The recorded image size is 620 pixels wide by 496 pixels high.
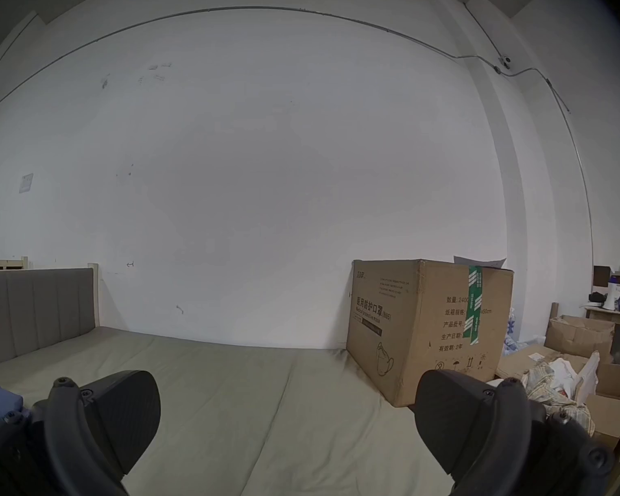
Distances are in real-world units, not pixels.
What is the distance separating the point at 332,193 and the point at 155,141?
112.1cm

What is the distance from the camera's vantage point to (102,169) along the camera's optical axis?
1.02 meters

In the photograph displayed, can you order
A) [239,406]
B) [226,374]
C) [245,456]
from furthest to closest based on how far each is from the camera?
[226,374] → [239,406] → [245,456]

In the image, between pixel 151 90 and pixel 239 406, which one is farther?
pixel 151 90

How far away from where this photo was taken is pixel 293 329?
118.0 centimetres

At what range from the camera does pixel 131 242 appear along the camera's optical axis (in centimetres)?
104.3

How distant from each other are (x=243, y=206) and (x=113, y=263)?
0.85 m

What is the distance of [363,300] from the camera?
1.06 metres

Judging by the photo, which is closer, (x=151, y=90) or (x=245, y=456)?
(x=245, y=456)

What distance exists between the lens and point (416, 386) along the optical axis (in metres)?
0.63

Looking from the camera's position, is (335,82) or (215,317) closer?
(215,317)

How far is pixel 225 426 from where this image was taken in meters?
0.45

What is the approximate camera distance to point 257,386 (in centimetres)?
70.6

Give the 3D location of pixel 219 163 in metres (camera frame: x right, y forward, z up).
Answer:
(-0.494, 1.167, 0.481)

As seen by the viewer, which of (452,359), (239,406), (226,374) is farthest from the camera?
(226,374)

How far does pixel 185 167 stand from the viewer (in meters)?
1.13

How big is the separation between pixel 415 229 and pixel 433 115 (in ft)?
3.20

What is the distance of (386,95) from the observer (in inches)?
55.36

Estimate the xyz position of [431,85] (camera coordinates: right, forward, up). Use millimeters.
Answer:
(1079, 1512, 1402)

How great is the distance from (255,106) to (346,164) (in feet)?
2.16

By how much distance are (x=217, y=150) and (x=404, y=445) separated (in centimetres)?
151.6

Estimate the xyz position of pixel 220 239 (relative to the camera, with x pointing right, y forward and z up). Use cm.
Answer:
(-46.4, 114.4, 4.7)

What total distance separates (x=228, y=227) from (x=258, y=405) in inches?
34.17
